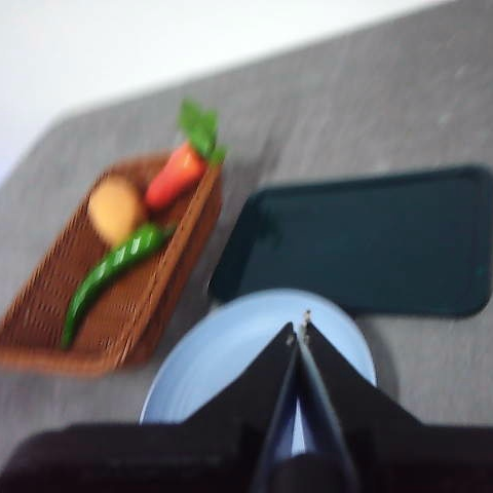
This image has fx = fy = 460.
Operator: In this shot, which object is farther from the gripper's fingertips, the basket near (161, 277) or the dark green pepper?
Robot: dark green pepper
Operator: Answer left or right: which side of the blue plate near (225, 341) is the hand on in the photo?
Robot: right
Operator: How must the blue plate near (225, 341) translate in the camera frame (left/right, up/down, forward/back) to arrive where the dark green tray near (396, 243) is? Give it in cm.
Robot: right by 15.5, up by 8.9 and back by 0.3
